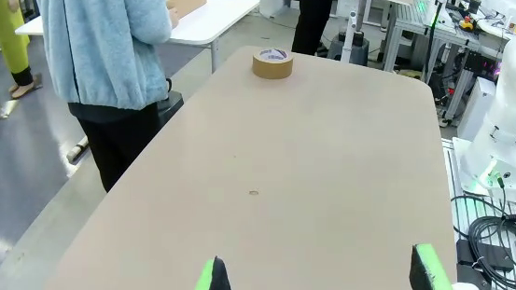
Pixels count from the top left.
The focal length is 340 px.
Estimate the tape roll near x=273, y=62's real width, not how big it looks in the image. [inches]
4.2 in
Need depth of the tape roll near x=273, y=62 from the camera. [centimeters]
81.7 cm
